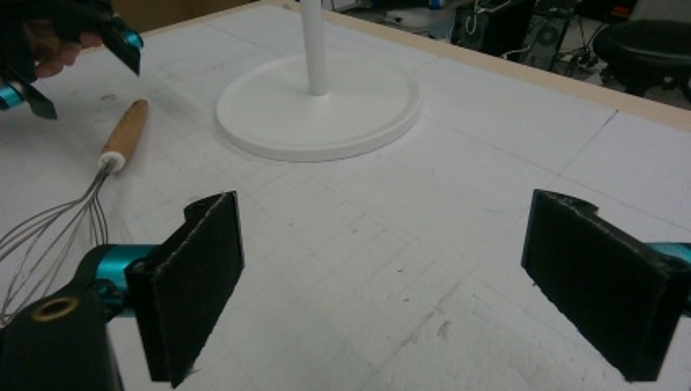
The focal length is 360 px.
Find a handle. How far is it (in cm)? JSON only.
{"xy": [121, 144], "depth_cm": 29.9}
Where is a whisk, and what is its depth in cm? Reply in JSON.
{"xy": [36, 241], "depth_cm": 24.5}
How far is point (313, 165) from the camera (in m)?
0.292
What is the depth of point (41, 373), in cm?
4.4
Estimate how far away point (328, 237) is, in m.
0.235
